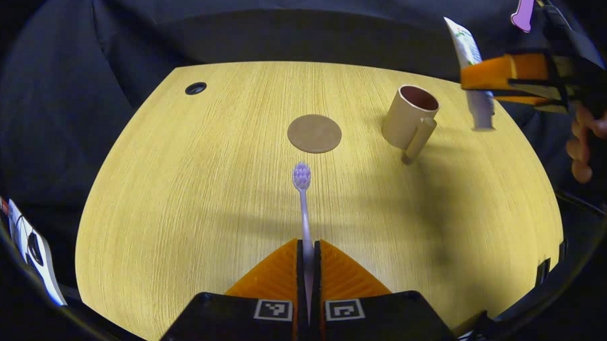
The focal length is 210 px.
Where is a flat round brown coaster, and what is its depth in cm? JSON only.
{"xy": [314, 133], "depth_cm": 35.4}
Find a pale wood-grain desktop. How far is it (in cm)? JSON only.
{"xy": [205, 212], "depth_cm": 25.5}
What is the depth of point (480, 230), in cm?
27.2
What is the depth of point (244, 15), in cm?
37.9
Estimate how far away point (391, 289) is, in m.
0.211
